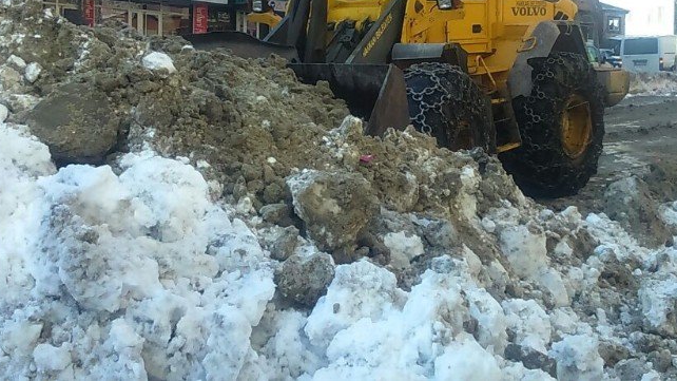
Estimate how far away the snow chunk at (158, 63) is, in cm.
470.3
